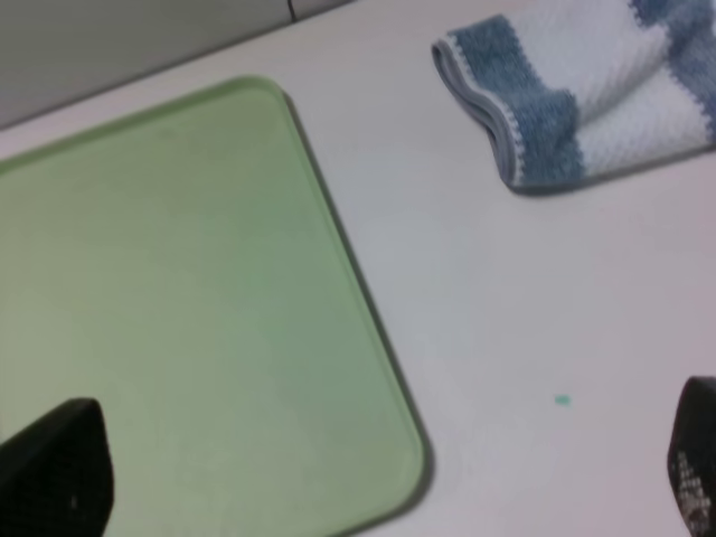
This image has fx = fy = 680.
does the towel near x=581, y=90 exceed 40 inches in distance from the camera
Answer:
nope
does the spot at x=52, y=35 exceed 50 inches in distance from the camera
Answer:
nope
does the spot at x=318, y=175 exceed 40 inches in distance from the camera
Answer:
nope
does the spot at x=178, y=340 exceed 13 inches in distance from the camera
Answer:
yep
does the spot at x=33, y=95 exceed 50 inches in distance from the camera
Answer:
nope
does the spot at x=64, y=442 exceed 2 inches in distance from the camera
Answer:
yep
